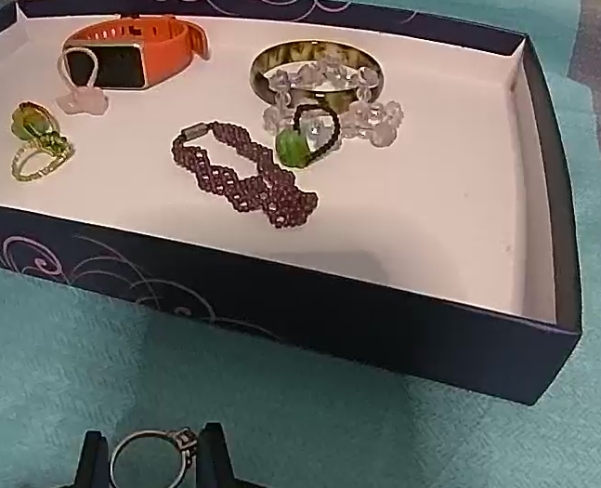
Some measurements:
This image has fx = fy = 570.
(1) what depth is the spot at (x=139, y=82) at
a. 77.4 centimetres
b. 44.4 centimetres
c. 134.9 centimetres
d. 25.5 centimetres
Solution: d.
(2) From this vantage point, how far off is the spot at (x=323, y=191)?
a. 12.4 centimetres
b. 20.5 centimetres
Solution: b.
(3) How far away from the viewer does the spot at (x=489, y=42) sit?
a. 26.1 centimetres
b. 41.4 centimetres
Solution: a.
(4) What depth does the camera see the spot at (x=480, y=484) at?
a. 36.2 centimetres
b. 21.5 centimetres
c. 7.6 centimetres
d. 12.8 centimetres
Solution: d.
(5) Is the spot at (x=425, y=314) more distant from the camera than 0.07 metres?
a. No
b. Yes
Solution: b.
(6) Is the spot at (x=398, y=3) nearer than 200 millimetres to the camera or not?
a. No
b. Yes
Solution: a.
